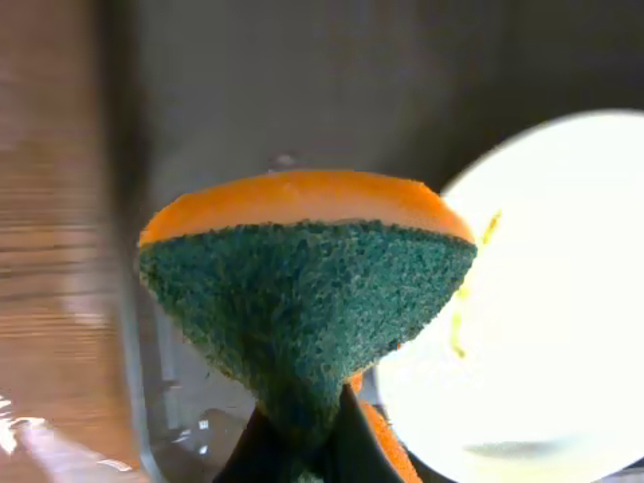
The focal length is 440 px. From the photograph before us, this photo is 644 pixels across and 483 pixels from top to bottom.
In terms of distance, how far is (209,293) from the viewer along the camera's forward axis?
0.066m

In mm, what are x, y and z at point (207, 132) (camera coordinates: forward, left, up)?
(182, 48, 46)

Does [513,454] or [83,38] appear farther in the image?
[513,454]

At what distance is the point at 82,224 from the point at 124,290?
34 millimetres

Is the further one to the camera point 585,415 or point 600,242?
point 585,415

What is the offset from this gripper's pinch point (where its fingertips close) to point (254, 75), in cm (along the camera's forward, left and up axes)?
(8.4, 2.5, 10.3)

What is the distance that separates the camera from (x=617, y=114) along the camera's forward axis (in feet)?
0.687

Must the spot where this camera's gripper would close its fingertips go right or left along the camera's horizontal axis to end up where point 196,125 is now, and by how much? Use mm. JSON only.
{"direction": "left", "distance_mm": 50}

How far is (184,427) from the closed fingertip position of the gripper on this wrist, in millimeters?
148

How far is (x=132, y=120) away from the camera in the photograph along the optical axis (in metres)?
0.176

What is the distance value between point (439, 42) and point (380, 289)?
158 millimetres

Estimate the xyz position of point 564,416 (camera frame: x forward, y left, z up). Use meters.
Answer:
(0.249, -0.138, -0.100)

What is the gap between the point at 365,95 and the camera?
18.9 centimetres

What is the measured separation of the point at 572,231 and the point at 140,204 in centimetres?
20.5

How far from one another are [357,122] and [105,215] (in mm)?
116

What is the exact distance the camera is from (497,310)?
22.4 cm

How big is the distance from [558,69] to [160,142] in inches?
7.12

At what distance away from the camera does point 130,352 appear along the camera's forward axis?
7.90 inches

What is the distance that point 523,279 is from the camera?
0.222 meters

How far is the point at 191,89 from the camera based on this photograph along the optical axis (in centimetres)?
17.7

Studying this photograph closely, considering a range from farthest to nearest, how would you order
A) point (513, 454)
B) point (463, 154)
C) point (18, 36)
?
point (513, 454)
point (463, 154)
point (18, 36)

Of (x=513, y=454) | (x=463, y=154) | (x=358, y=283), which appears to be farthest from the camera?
(x=513, y=454)

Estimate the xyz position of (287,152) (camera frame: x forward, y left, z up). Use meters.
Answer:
(0.189, 0.015, 0.039)

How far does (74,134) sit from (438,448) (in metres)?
0.236

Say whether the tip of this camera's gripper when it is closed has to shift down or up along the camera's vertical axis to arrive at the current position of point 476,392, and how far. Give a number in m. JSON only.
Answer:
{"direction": "down", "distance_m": 0.047}

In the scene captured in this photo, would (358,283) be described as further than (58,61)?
No

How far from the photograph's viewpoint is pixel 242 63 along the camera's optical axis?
17.8 centimetres
